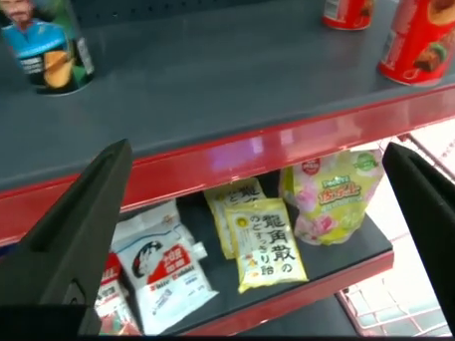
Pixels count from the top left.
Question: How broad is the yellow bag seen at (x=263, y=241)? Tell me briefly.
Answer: Maybe 4.9 inches.

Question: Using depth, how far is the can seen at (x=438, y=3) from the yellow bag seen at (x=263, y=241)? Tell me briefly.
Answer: Close to 19.1 inches.

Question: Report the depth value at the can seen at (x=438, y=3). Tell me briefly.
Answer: 11.4 inches from the camera.

